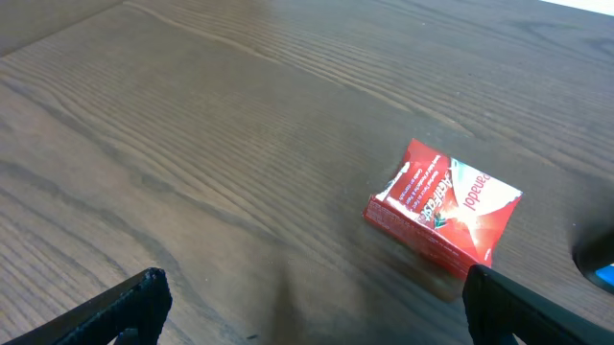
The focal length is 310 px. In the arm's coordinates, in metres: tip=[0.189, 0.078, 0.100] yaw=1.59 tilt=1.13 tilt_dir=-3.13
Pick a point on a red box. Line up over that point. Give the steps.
Red box: at (444, 205)
Going straight down, the gripper lands: below the image
Offset right in the image ≈ 0.091 m
Offset up in the image ≈ 0.077 m
Image right, in the arm's axes = (cos(yaw), sin(yaw)) = (cos(1.59), sin(1.59)) = (-0.019, 1.000)
Image up, in the arm's axes = (-sin(yaw), cos(yaw)) = (-1.000, -0.019)
Move = offset right × image right + offset up × image up = 0.091 × (-0.019, 1.000) + 0.077 × (-1.000, -0.019) = (-0.079, 0.090) m
Goal = tip + move = (0.189, 0.078) + (-0.079, 0.090) = (0.110, 0.168) m
Distance to move = √((-0.079)² + 0.090²) = 0.120 m
Lined up before the move (within 0.02 m)? 0.120 ≥ 0.02, so no
